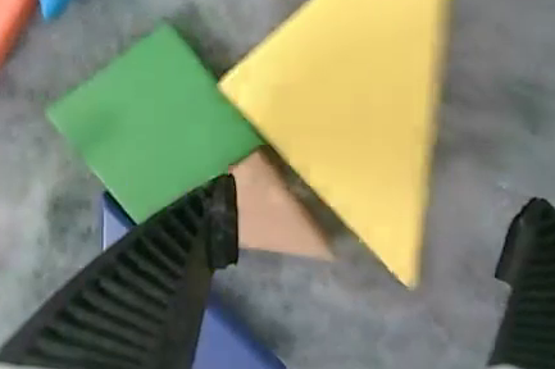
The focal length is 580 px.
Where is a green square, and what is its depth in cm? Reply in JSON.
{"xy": [151, 118], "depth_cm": 13.2}
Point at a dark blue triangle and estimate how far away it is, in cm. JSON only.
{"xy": [223, 349], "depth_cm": 14.7}
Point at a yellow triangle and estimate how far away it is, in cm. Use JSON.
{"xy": [364, 91], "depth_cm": 13.0}
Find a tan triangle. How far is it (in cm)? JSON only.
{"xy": [277, 215], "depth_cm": 13.8}
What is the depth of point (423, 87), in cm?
12.9
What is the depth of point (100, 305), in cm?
8.7
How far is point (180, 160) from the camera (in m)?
0.13
